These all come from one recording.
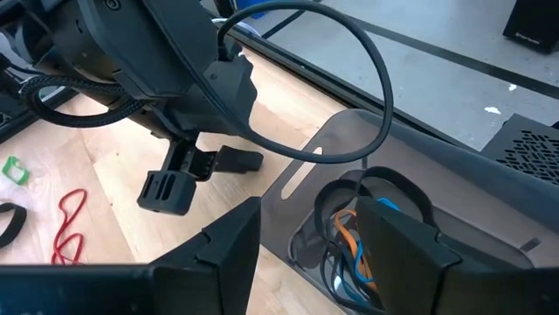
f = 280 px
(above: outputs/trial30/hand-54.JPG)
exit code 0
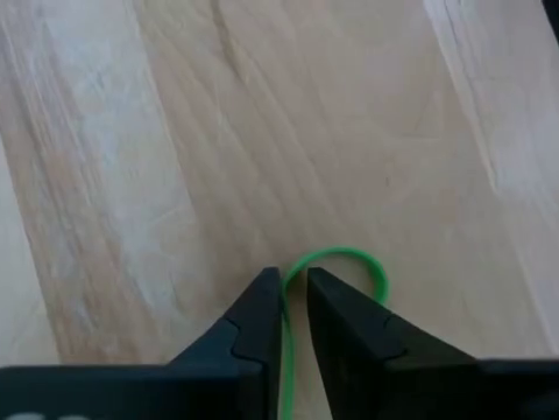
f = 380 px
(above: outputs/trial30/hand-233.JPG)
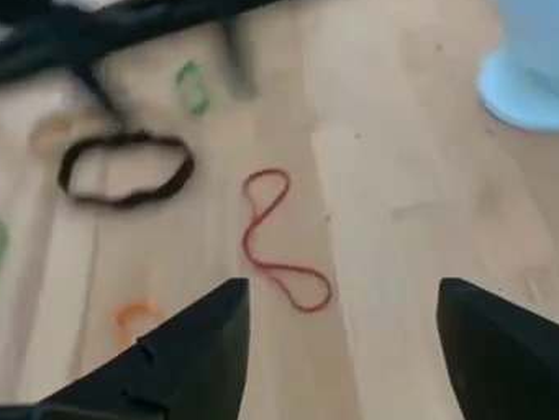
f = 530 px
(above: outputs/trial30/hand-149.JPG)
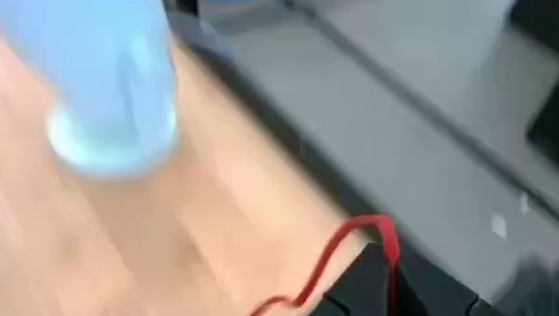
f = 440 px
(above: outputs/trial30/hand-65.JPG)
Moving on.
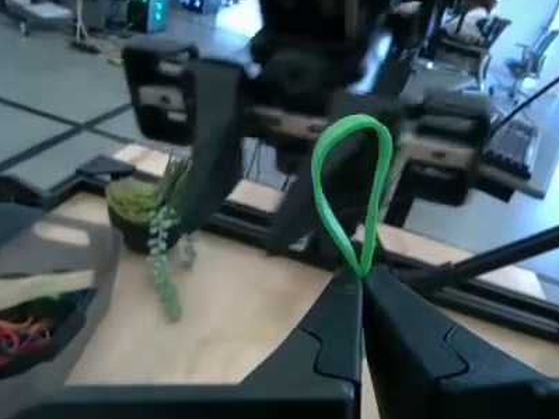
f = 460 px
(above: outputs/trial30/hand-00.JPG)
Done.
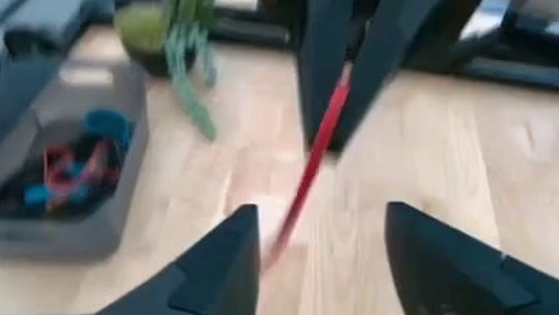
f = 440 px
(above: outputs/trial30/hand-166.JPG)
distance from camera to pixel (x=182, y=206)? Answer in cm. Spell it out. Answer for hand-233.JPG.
nine centimetres
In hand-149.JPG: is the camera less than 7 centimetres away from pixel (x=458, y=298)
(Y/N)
N
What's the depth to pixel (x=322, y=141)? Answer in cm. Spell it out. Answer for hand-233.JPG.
ten centimetres
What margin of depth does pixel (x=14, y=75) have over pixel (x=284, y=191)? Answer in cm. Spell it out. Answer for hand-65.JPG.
eight centimetres
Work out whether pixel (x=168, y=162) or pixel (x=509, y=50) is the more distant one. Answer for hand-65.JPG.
pixel (x=509, y=50)
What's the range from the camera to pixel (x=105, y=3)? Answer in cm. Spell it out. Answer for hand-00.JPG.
four hundred twenty-eight centimetres
